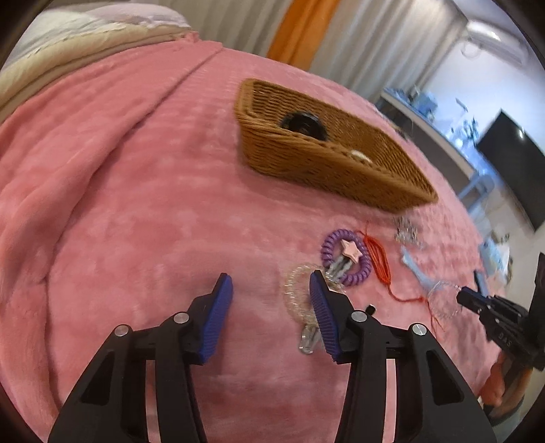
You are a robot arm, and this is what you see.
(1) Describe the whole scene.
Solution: A pink cover is spread over a bed, with a brown open box near the far side and a loose pile of small items such as a purple band, a star-shaped piece and thin red cords in front of it. Black gripper fingers reach in from the bottom, and another black gripper is at the right. A curtain and a cluttered desk area are blurry in the background.
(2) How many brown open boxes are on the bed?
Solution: There is one brown open box.
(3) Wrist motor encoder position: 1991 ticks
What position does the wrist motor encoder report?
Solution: 1991 ticks
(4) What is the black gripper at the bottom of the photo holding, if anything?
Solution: Nothing that can be seen.
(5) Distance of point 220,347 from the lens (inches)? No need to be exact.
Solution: 4 inches
